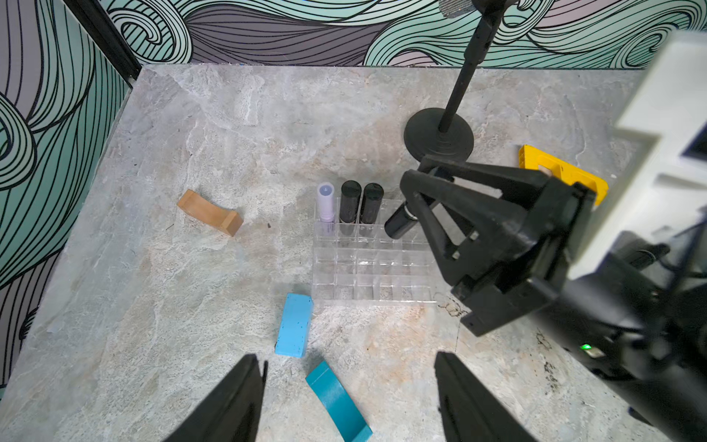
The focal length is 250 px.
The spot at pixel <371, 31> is 1.6 in above the work surface.
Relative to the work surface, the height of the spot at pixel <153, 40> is 0.9 in.
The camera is 12.1 in above the work surface.
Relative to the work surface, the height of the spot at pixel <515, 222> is 7.5 in.
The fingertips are 7.8 in off the work surface.
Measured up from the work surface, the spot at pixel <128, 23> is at 1.8 in.
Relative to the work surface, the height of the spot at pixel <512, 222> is 7.5 in.
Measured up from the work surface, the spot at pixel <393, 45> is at 0.8 in.
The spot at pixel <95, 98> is 0.0 in above the work surface.
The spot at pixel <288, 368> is 0.0 in above the work surface.
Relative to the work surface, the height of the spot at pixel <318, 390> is 0.7 in.
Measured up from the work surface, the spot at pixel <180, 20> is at 2.0 in.
